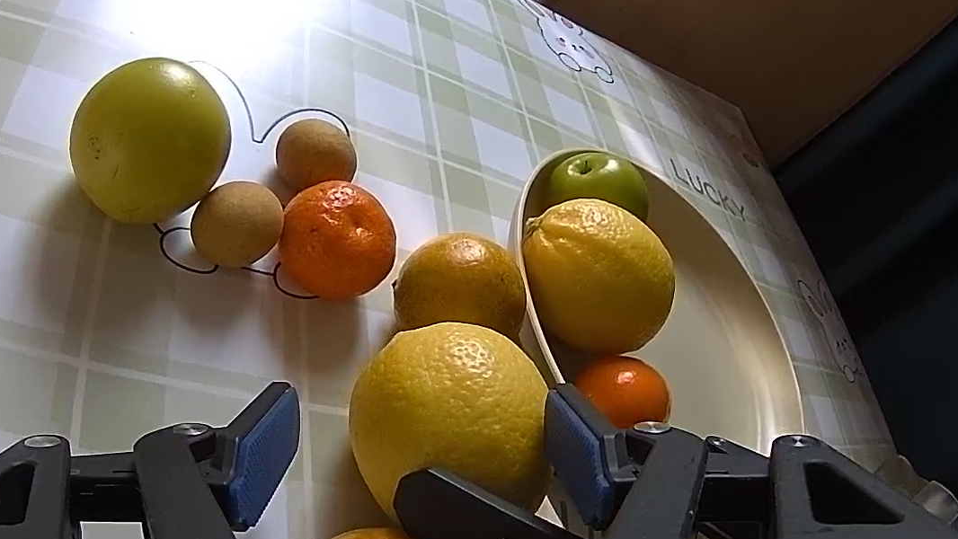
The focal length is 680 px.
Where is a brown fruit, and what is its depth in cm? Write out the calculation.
Position in the image: (314, 149)
Opposite edges: (275, 161), (352, 144)
Apparent span = √((352 - 275)² + (161 - 144)²) = 79 px
Real span ≈ 2.7 cm
Depth = focal length · real span / apparent span = 680 · 2.7 / 79 = 23.2 cm
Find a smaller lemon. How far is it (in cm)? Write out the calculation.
Position in the image: (455, 275)
Opposite edges: (397, 277), (524, 288)
Apparent span = √((524 - 397)² + (288 - 277)²) = 127 px
Real span ≈ 4.2 cm
Depth = focal length · real span / apparent span = 680 · 4.2 / 127 = 22.5 cm
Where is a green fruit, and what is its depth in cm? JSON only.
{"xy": [150, 141], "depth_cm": 16.8}
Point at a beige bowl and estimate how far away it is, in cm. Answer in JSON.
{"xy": [719, 352], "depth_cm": 33.3}
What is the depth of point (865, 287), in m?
0.569
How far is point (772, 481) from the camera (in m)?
0.082
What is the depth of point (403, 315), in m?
0.219
